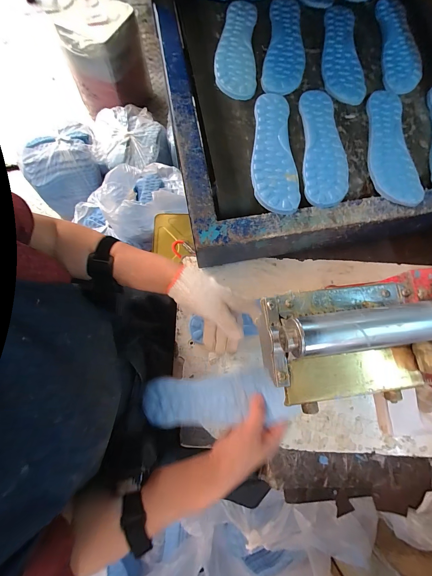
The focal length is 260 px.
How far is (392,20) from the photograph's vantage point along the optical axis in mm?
559

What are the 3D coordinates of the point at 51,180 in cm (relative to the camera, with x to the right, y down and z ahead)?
(-64.0, -41.6, 102.0)

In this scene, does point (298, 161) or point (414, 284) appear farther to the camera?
point (298, 161)

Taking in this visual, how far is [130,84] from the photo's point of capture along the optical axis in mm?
1171

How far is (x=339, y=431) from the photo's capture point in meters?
0.47

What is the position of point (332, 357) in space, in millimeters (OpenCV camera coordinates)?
(131, 78, 295)

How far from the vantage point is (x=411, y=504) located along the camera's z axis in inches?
18.21

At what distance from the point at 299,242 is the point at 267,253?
6.1cm

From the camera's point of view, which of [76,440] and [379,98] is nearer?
[76,440]

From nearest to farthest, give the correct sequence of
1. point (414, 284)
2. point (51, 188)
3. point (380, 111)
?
point (414, 284)
point (380, 111)
point (51, 188)

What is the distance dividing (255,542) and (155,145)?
128.5 centimetres

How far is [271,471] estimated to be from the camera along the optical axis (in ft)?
1.51

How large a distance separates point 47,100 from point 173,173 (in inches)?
44.61

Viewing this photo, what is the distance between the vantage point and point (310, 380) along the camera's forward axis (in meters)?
0.29

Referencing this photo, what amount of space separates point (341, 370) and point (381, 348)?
53mm

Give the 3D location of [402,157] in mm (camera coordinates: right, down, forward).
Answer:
(331, -232, 467)

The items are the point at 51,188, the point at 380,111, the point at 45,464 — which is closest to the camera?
the point at 45,464

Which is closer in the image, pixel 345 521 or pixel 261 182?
pixel 261 182

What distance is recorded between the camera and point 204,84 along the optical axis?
1.621ft

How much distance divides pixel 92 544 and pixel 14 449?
181 mm

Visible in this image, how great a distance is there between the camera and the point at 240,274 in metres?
0.53

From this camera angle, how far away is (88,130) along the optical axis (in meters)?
1.03

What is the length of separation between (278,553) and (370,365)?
0.75 metres
